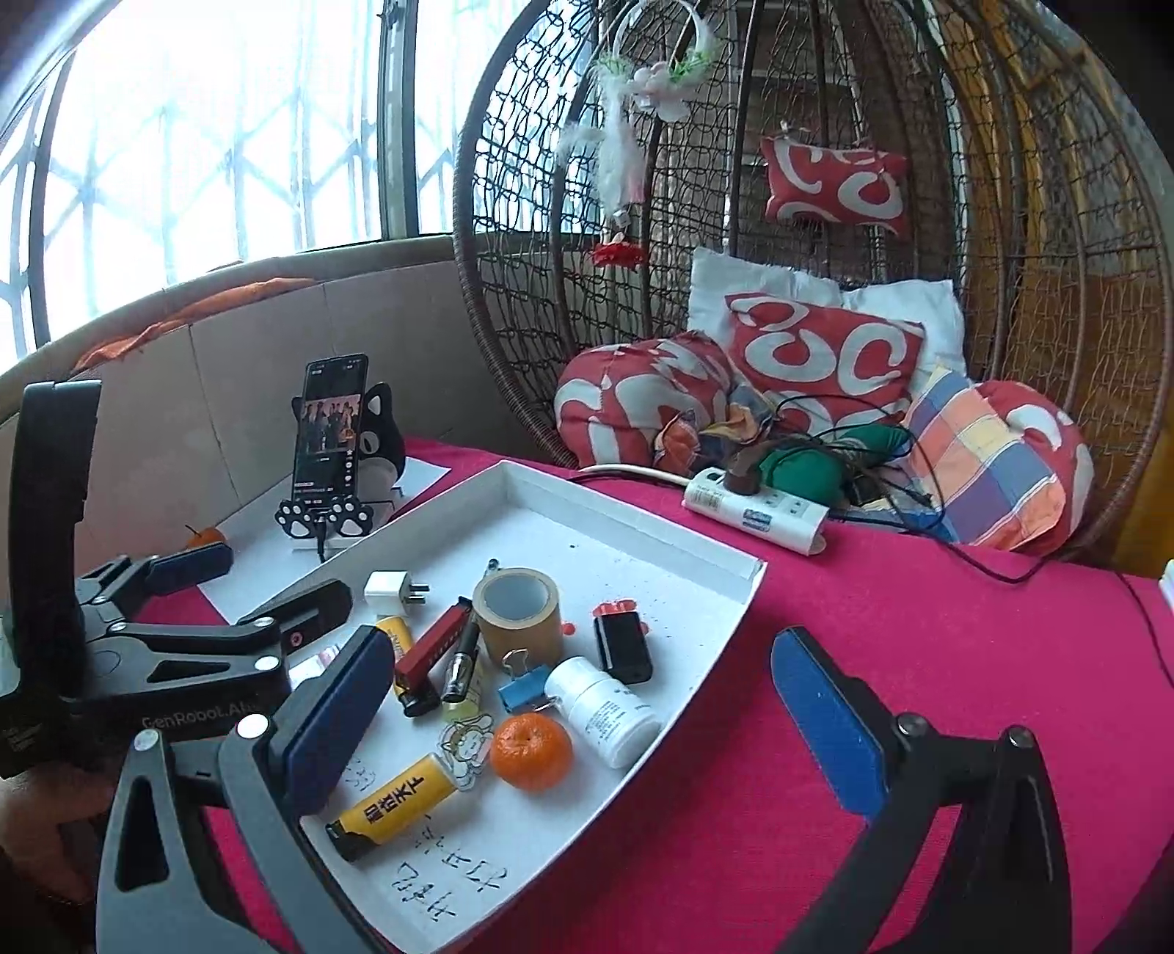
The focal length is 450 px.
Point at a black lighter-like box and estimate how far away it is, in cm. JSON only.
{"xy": [621, 641], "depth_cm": 26.2}
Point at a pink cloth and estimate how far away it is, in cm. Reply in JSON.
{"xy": [695, 862], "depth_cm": 15.7}
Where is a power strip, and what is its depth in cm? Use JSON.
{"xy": [780, 518], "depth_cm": 34.8}
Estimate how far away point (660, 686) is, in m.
0.25
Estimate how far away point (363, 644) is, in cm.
9.2
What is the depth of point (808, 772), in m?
0.19
